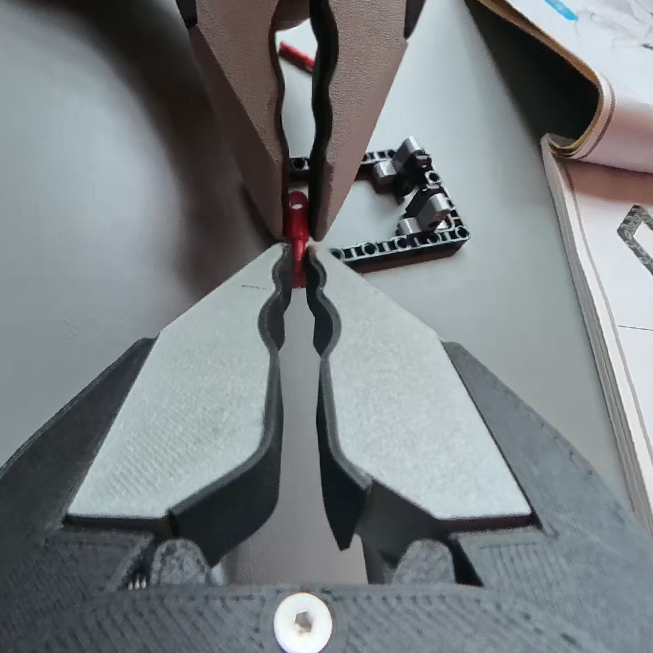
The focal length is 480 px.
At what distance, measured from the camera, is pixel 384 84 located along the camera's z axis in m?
0.138

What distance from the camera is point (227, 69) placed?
0.127 meters

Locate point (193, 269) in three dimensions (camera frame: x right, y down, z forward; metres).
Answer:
(-0.052, -0.023, 0.183)

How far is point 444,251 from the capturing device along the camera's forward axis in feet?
0.724

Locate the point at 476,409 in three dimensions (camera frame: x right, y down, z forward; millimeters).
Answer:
(25, 14, 84)

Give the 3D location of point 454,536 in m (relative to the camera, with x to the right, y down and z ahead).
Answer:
(0.016, 0.027, 0.066)

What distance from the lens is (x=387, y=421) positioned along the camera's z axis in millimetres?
81

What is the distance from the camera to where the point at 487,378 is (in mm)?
90

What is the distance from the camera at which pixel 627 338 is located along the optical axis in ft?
0.728

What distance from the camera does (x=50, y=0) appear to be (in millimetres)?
216

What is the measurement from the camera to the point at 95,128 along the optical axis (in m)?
0.196

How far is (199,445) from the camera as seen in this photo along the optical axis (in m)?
0.075
